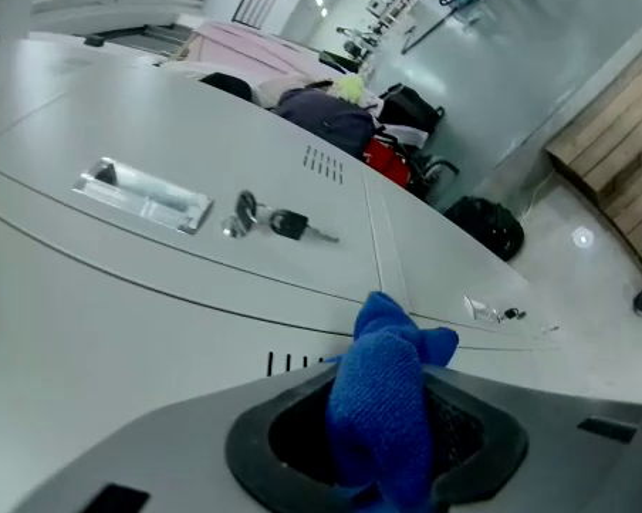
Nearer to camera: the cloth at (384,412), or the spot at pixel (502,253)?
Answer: The cloth at (384,412).
